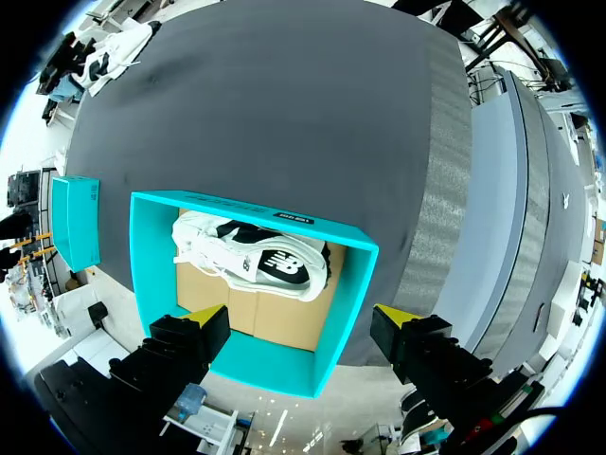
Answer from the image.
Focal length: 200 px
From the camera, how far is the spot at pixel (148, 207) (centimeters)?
27.6 cm
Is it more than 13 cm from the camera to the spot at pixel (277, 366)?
yes
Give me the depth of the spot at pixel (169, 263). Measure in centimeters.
36.8 cm
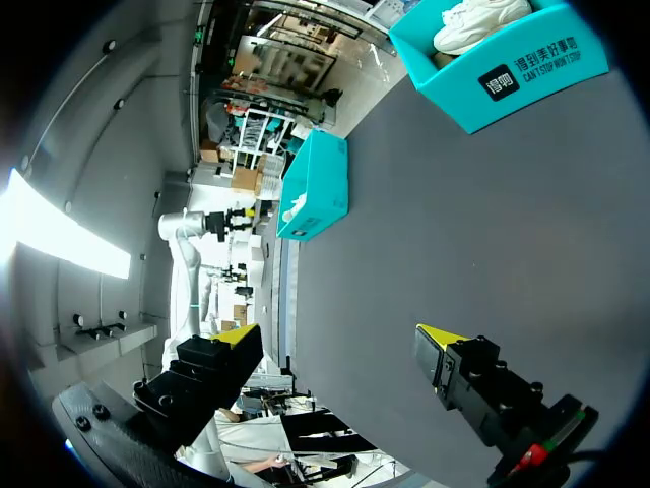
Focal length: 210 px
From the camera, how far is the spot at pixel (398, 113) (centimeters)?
46.6 cm
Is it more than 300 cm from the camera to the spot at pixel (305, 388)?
no
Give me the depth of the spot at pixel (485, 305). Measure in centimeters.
24.9 cm
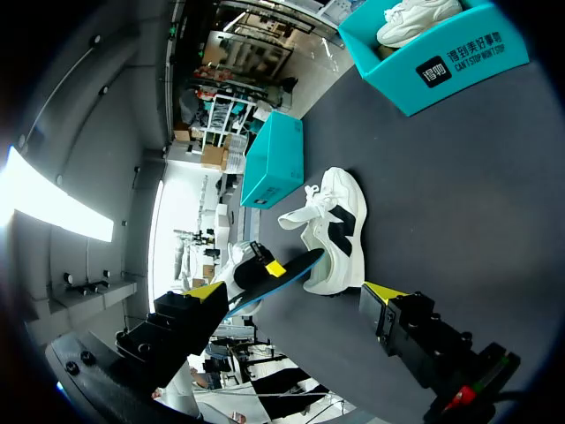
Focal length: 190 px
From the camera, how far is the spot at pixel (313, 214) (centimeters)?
36.6 cm
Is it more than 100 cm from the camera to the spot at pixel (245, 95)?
yes
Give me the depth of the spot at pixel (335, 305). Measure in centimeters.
42.1 cm
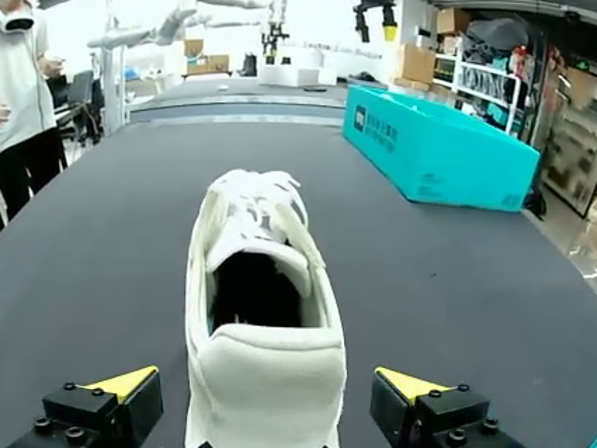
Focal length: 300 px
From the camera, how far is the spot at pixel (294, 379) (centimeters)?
7.7 cm
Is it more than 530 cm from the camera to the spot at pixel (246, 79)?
no
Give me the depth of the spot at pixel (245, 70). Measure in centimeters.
352.7 cm
